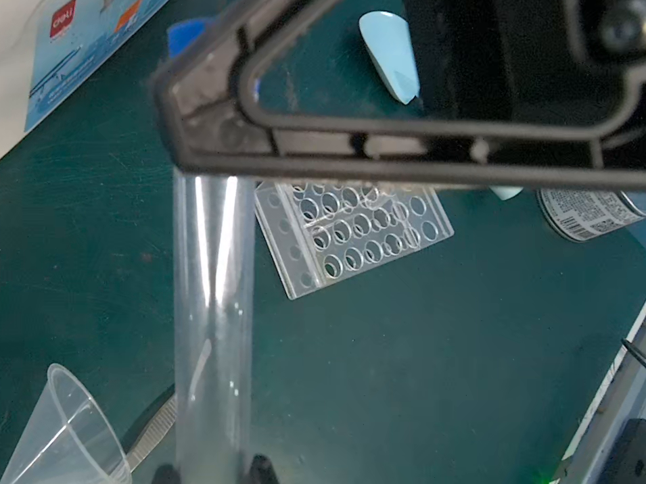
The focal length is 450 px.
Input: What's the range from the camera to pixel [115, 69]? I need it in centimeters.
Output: 27.7 centimeters
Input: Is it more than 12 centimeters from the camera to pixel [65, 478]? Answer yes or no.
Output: Yes
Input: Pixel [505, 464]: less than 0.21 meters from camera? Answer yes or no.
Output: No
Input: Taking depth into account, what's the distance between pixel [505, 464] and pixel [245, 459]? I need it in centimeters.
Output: 33.9 centimeters
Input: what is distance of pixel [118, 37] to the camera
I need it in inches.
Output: 9.9 inches
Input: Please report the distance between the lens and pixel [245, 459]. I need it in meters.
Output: 0.088 meters
